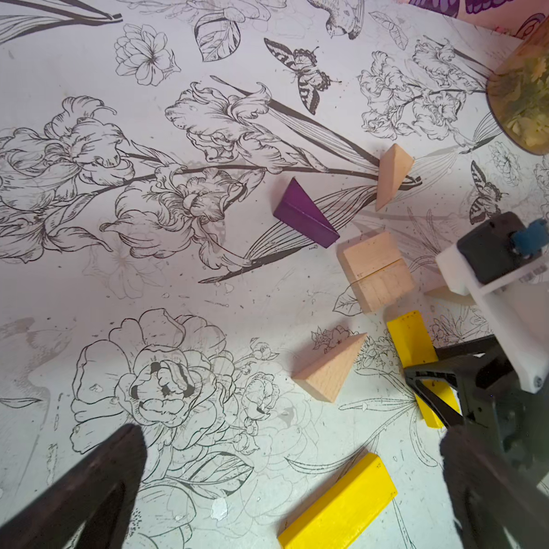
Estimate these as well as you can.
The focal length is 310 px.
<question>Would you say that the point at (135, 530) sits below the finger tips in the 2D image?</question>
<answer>yes</answer>
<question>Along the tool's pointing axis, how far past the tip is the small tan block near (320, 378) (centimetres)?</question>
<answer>about 11 centimetres</answer>
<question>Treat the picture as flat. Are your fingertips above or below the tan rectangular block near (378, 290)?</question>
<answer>below</answer>
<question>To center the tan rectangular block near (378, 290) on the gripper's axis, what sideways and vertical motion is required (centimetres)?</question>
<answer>right 8 centimetres, then down 6 centimetres</answer>
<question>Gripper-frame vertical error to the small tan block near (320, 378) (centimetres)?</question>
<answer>down 8 centimetres</answer>
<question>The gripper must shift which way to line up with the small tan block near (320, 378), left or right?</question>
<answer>right</answer>
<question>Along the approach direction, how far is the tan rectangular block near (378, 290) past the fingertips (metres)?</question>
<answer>about 0.18 metres</answer>
